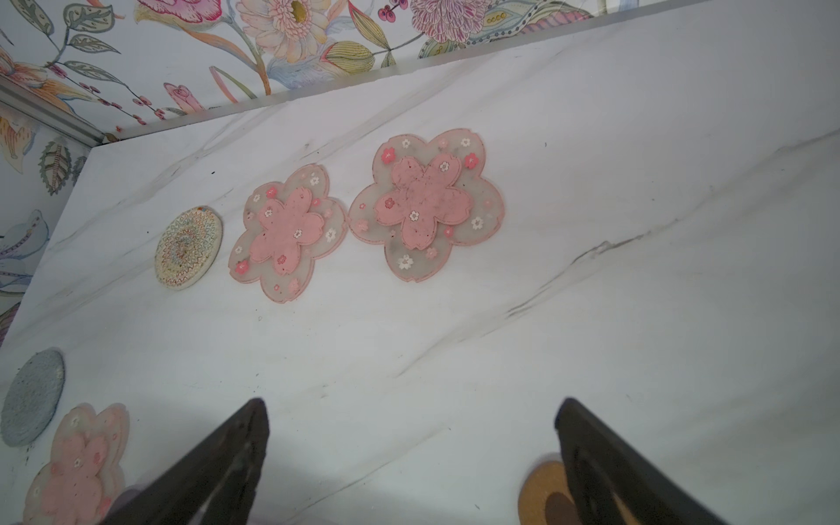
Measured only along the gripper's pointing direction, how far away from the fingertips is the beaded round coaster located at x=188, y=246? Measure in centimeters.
27.9 cm

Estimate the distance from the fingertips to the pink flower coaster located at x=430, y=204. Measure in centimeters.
21.4 cm

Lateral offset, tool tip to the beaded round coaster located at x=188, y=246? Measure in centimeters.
Left 27.9 cm

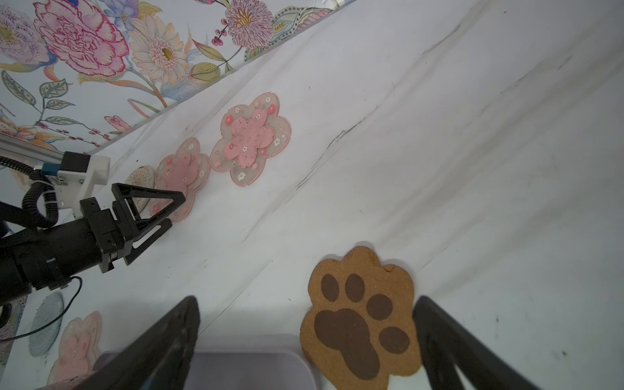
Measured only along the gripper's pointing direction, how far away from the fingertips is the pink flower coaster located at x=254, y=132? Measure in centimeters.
29.2 cm

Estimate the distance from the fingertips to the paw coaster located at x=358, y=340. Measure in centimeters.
15.2 cm

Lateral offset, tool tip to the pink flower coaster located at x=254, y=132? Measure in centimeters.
Left 7.5 cm

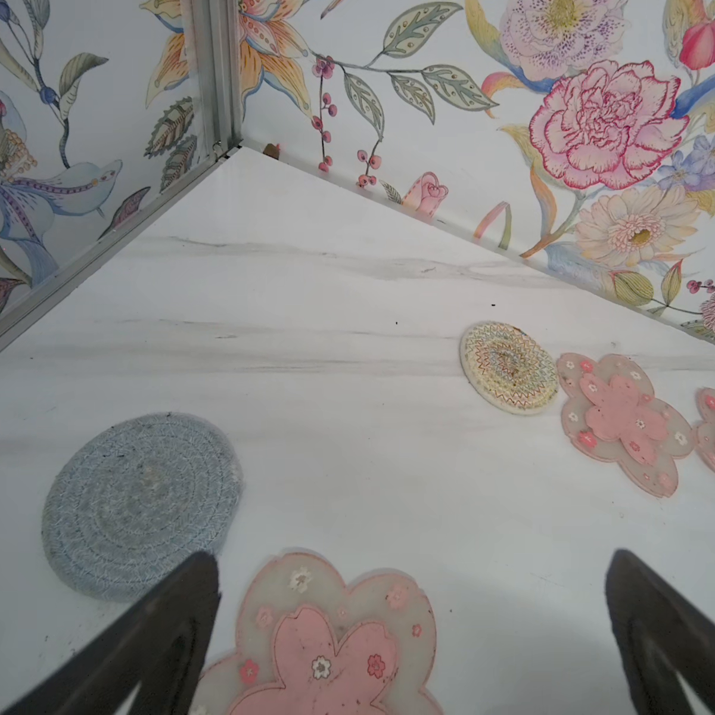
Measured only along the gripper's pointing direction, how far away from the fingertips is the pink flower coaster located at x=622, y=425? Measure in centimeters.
26.5 cm

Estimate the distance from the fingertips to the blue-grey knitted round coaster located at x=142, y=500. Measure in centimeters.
23.5 cm

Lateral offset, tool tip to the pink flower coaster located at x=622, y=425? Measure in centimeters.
Right 21.6 cm

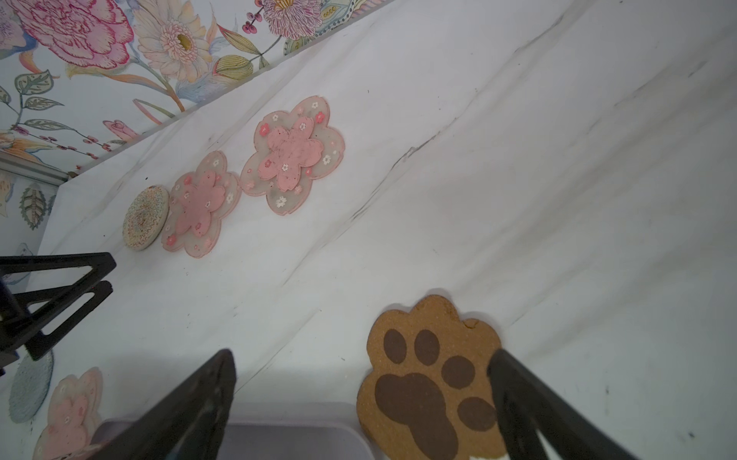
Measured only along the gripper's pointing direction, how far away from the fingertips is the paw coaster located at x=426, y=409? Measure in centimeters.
5.2 cm

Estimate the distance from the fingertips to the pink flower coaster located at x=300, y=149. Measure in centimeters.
27.8 cm

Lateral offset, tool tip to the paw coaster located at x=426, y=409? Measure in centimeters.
Right 5.3 cm

